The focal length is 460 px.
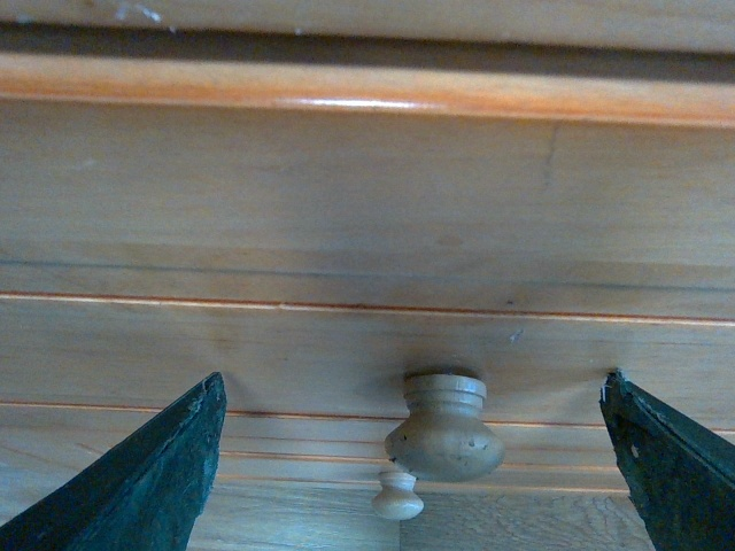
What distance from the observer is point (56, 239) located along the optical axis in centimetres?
6.3

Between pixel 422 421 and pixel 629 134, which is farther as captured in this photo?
pixel 422 421

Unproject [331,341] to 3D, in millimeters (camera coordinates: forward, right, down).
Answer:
(87, -7, 11)

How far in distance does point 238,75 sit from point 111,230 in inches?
1.17

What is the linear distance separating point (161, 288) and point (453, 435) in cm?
6.0

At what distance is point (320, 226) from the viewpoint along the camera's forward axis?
5.8 cm

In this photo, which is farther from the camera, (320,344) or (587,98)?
(320,344)

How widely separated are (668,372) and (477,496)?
0.336 m

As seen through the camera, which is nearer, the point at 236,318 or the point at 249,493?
the point at 236,318

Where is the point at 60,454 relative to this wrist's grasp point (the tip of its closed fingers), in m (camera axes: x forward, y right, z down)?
(0.095, -0.141, 0.052)

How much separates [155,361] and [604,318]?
0.089m

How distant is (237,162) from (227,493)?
1.313 ft

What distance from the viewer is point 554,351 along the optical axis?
0.088 meters

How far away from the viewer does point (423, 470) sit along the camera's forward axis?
0.305 feet

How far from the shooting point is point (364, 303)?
74mm

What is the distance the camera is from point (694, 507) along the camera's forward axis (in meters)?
0.074

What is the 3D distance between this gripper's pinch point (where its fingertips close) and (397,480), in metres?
0.139

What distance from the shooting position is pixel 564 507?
1.261 feet

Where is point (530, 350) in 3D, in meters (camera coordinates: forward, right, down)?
(0.088, 0.031, 0.013)

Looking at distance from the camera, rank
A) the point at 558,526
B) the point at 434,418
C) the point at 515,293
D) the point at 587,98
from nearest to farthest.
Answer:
the point at 587,98 → the point at 515,293 → the point at 434,418 → the point at 558,526

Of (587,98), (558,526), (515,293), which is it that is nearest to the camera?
(587,98)

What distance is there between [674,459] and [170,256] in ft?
0.290

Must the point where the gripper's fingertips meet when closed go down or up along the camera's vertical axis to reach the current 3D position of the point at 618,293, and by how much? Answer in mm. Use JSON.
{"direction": "up", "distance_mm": 21}

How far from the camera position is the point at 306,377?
10.4cm

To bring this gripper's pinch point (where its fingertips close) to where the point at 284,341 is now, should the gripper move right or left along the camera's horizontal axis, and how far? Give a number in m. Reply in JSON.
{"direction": "left", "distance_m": 0.024}

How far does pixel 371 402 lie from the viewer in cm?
11.8

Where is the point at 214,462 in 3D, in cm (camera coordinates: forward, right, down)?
(9.2, -3.1, 3.7)
